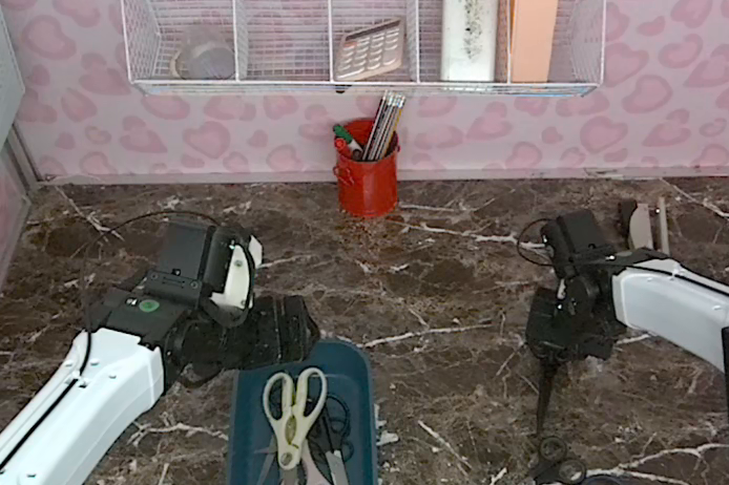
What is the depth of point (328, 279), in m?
1.11
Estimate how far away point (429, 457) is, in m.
0.94
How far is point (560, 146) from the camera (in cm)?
123.9
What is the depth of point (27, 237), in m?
1.17
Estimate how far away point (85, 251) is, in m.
1.16
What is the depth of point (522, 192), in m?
1.22
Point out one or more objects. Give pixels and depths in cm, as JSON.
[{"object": "pens in cup", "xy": [387, 122], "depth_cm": 113.9}, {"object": "small pink calculator", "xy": [369, 51], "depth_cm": 96.1}, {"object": "red pen cup", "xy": [365, 189], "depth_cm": 117.4}, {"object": "clear tape roll", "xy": [200, 61], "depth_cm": 94.5}, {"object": "blue handled scissors", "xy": [555, 483], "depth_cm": 91.8}]
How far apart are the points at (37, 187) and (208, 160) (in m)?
0.28
